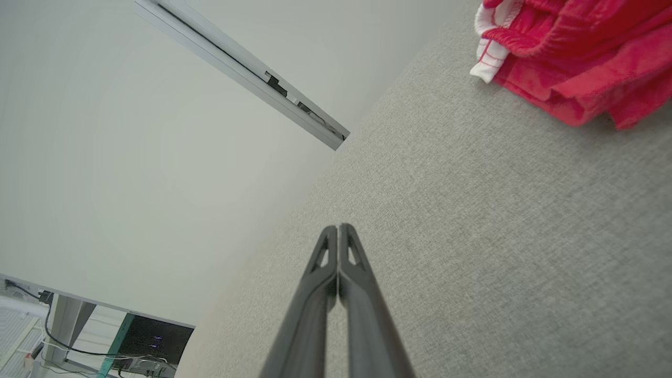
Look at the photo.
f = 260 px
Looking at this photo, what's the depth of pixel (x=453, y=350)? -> 13.6 centimeters.
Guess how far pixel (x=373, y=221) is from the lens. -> 23.3 centimeters.
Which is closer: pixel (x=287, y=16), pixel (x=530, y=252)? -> Pixel (x=530, y=252).
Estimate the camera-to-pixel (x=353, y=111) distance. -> 67.7 centimeters.
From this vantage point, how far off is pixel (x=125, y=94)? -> 57.4 centimeters.
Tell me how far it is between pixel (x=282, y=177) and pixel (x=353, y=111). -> 26.9 centimeters.
